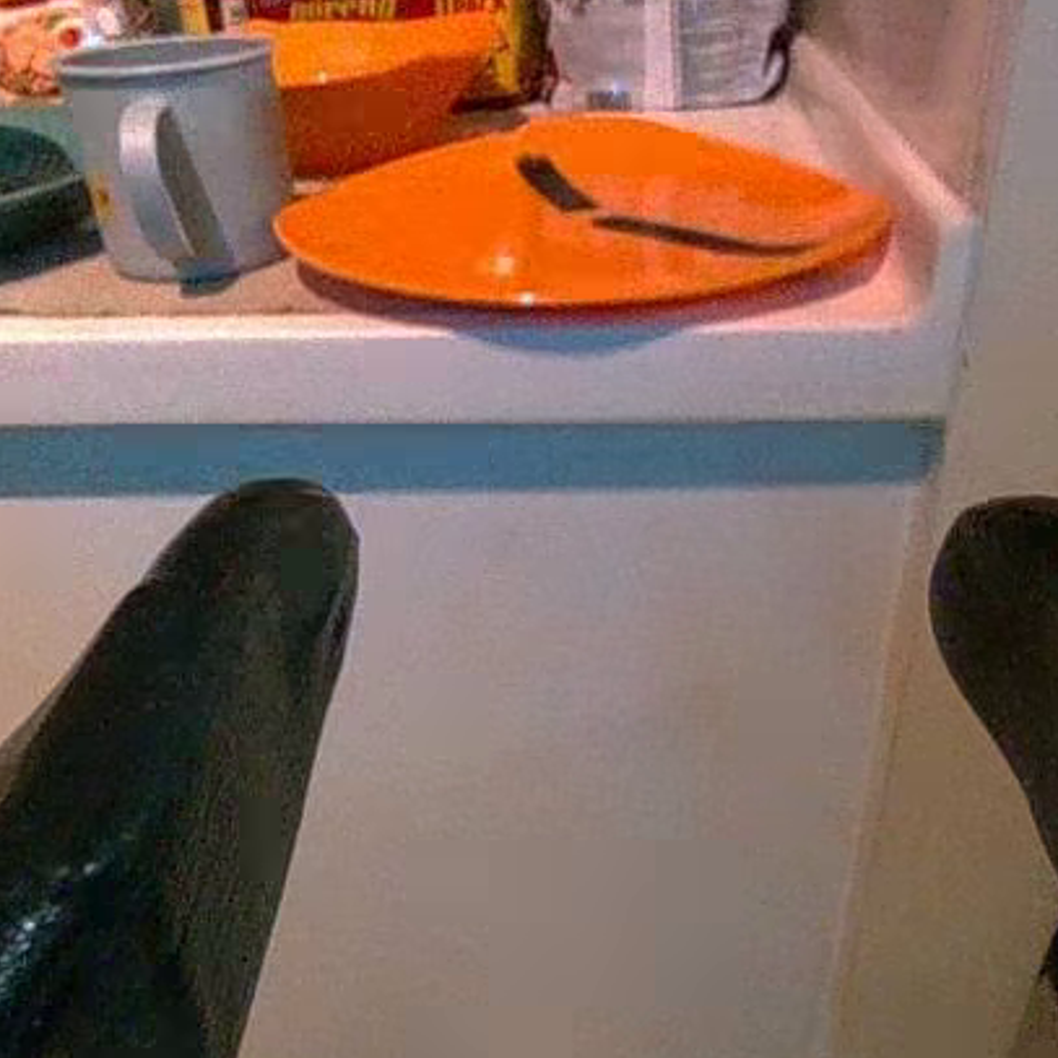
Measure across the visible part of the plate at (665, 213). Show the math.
True size ≈ 22.5 cm
Edges: (282, 213), (890, 213)
Size in pixels = 890 - 282 = 608 px
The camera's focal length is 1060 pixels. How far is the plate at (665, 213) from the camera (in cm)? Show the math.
Depth = focal length · true size / size in pixels = 1060 · 22.5 / 608 = 39.2 cm
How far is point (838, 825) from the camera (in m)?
0.451
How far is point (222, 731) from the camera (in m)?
0.066
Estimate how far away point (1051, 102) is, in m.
0.286
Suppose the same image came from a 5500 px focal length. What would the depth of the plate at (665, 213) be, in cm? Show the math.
Depth = focal length · true size / size in pixels = 5500 · 22.5 / 608 = 203.5 cm
